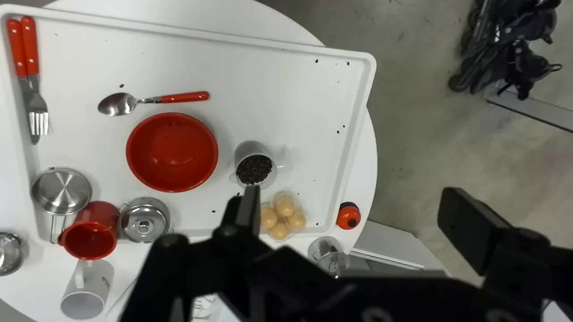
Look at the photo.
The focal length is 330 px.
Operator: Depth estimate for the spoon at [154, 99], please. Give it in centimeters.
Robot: Roughly 60.5 centimeters from the viewpoint.
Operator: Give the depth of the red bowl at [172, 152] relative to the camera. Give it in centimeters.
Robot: Estimated at 64.8 centimeters.
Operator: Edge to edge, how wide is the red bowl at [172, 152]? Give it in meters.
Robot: Close to 0.165 meters.
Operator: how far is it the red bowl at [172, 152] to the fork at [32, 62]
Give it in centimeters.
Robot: ~26.2 centimeters
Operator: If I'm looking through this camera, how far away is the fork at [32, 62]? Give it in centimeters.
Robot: Close to 53.1 centimeters.
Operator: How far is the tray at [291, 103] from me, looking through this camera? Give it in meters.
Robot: 0.678 meters.
